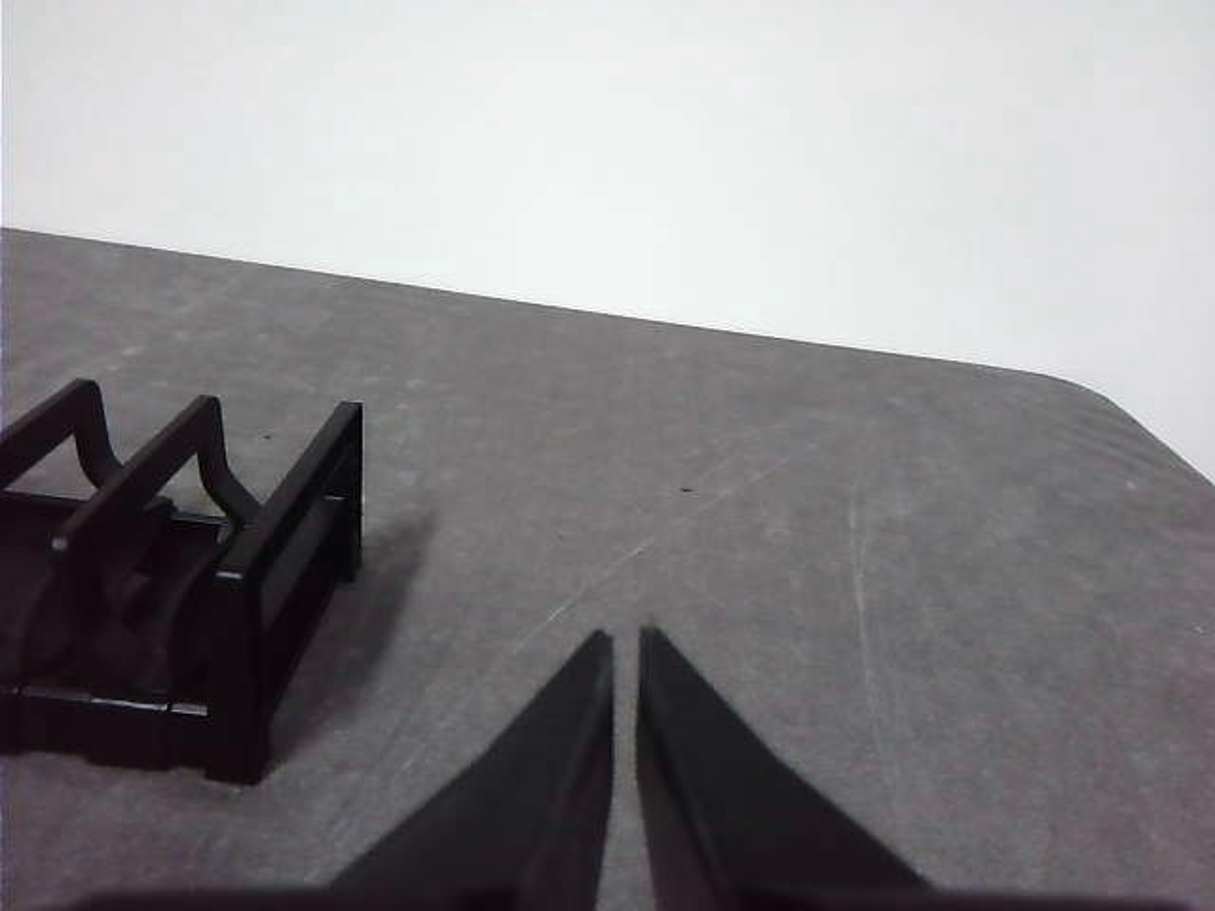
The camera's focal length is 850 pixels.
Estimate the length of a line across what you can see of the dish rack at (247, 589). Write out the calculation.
Physical size: about 12.6 cm
Opposite edges: (157, 769), (188, 404)
Size in pixels = sqrt((188 - 157)^2 + (769 - 404)^2) = 366 px
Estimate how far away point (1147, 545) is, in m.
0.501
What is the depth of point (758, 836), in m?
0.072
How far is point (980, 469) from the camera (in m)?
0.561
